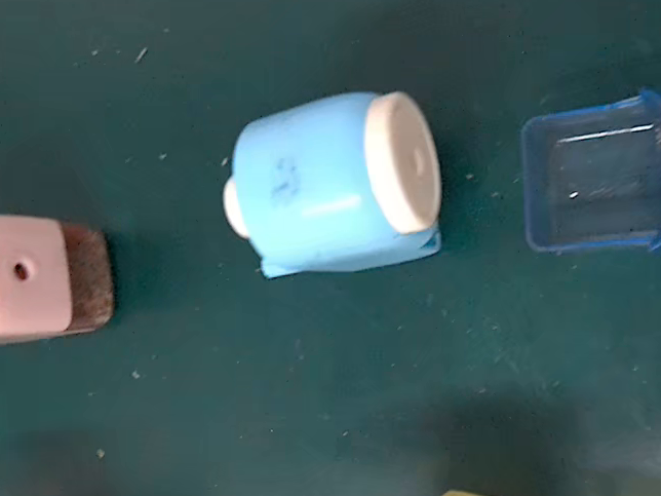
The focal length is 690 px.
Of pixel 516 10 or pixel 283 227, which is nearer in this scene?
pixel 283 227

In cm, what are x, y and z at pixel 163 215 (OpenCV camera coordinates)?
(-8.8, -1.5, 39.3)

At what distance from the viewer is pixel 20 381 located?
43.7cm

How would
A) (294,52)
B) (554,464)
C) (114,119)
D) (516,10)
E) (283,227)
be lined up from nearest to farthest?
(283,227) < (554,464) < (516,10) < (294,52) < (114,119)

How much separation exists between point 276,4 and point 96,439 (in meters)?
0.245

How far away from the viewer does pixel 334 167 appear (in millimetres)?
245

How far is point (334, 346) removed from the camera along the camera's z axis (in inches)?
13.37

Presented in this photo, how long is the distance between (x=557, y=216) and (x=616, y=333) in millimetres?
53

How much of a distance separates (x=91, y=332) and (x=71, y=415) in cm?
5.0

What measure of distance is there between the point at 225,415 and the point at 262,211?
0.147 m

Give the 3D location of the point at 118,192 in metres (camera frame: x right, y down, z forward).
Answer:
(-0.116, -0.027, 0.409)

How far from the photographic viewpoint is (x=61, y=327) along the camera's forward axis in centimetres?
36.9

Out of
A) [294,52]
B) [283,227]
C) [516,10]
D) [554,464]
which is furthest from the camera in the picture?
[294,52]

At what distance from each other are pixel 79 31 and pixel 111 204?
0.319ft

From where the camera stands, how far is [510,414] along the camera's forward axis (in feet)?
0.969

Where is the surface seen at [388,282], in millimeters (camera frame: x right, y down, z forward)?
(29, 16, 328)

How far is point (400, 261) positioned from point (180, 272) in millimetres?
133

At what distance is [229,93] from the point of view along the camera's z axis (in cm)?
37.8

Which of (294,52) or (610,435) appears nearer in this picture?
(610,435)

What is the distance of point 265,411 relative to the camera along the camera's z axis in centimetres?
35.5

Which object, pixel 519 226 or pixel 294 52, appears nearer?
pixel 519 226

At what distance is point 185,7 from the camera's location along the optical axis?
395mm

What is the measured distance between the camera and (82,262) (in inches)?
15.38
